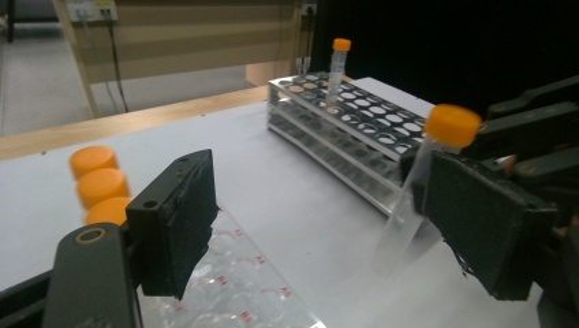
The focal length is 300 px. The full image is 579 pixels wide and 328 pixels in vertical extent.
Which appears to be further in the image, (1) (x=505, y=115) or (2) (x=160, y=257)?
(1) (x=505, y=115)

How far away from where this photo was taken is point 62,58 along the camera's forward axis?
2.54m

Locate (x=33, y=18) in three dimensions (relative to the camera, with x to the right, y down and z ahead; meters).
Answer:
(-2.480, -1.411, 2.859)

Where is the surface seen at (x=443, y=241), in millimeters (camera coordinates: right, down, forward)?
(149, 75, 286)

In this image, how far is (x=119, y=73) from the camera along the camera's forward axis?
4.463 feet

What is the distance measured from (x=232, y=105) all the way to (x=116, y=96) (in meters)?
1.22

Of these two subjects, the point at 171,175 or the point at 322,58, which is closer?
the point at 171,175

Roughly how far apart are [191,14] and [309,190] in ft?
4.60

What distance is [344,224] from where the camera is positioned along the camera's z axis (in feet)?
0.96

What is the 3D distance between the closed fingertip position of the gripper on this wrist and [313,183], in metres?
0.23

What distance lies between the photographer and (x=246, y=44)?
5.337 feet

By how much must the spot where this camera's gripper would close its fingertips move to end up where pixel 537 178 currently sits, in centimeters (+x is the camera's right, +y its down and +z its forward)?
(9.3, 0.4, 1.1)

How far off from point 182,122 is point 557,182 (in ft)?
1.35

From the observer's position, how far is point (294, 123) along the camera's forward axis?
39.8cm

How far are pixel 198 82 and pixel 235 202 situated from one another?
86.37 inches

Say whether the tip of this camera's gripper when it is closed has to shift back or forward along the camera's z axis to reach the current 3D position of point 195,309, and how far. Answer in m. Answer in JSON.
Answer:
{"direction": "forward", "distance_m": 0.033}

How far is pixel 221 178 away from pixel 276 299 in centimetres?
20.3

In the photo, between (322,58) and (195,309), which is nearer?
(195,309)

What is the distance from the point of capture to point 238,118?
45.4 cm

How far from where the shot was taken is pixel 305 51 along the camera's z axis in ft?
6.03

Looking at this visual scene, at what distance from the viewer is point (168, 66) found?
4.823ft

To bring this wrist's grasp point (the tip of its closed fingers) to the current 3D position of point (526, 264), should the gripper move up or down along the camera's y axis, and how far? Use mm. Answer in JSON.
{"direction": "down", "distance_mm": 21}

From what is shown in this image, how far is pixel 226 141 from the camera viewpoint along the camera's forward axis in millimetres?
397

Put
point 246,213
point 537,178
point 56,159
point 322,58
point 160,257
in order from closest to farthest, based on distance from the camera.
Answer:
point 160,257 < point 537,178 < point 246,213 < point 56,159 < point 322,58

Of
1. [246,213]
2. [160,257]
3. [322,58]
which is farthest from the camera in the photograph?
[322,58]

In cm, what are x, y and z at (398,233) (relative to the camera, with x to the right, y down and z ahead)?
(6.0, 3.8, 16.4)

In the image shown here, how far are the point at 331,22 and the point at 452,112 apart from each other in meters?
1.50
